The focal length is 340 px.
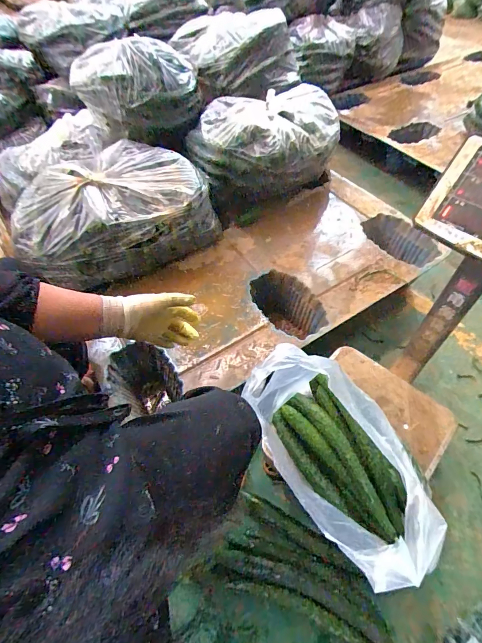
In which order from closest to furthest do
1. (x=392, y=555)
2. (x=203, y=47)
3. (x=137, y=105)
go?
1. (x=392, y=555)
2. (x=137, y=105)
3. (x=203, y=47)

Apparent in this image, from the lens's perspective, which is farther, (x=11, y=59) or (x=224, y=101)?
(x=11, y=59)

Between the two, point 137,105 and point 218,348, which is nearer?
point 218,348

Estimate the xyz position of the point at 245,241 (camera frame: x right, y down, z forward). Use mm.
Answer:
(15, -246, 1059)

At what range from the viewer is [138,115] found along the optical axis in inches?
38.89

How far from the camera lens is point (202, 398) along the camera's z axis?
482 millimetres

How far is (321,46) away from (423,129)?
580 mm

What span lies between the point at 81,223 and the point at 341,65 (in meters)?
1.480

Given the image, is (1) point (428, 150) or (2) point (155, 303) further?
(1) point (428, 150)

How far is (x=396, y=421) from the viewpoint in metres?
0.744

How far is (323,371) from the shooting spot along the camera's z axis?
1.818ft

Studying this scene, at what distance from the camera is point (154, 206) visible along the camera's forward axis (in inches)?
35.11

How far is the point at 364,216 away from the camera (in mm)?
1090

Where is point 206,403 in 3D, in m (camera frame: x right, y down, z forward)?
(-0.048, 0.114, 0.477)

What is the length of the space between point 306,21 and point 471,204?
152.3cm

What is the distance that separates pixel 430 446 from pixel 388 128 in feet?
4.396

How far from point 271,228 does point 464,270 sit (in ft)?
1.938

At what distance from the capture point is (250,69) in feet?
3.521

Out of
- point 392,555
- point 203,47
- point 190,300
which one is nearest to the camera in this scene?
point 392,555

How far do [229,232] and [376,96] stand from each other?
1110 mm

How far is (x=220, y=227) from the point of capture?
42.24 inches

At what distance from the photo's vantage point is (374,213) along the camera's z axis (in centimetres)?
111.4

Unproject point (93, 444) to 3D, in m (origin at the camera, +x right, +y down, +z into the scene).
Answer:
(-0.201, 0.166, 0.464)
